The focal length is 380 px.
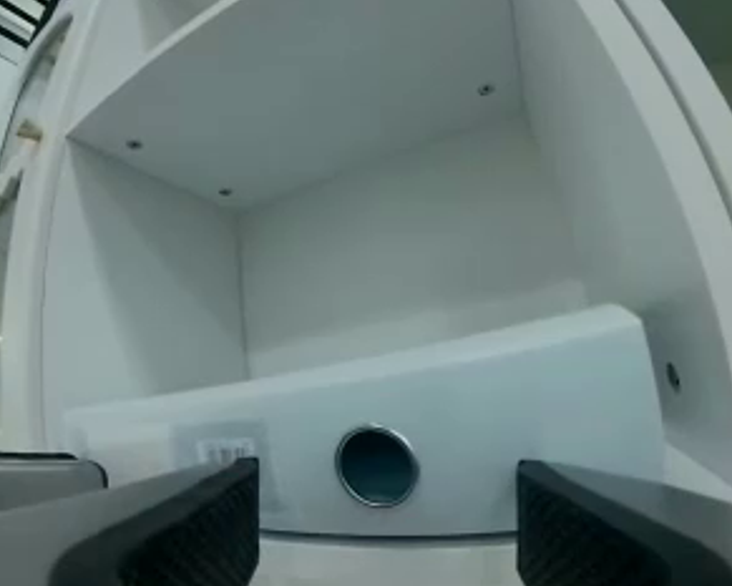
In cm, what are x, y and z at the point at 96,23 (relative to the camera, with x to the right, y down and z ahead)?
(-31.0, -30.2, 32.7)

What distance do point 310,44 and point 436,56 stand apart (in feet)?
0.342

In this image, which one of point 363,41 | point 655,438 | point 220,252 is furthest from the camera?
point 220,252

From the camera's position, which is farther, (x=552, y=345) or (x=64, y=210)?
(x=64, y=210)

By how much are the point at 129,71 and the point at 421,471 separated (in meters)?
0.343

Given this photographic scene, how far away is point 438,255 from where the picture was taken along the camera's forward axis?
1.253 ft

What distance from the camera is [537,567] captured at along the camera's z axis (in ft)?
0.242

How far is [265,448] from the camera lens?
112mm

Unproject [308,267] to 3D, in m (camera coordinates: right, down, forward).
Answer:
(-0.068, -0.030, 0.445)

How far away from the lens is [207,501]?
0.070 meters

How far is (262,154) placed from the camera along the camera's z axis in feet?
1.270

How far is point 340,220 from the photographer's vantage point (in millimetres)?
436

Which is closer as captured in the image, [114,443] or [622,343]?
[622,343]

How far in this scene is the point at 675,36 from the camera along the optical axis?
0.325 ft

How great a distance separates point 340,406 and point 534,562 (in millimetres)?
64

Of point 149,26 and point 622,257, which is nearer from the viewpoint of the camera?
point 622,257

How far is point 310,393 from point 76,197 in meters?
0.332

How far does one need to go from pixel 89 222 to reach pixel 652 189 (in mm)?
407

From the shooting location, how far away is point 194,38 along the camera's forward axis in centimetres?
23.3

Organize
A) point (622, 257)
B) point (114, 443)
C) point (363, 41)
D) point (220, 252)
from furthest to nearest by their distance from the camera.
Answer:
point (220, 252)
point (363, 41)
point (622, 257)
point (114, 443)

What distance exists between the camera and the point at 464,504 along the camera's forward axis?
9.3cm

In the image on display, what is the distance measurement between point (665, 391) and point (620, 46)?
0.148 m

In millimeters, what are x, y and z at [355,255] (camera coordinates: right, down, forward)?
(-11, -42, 421)
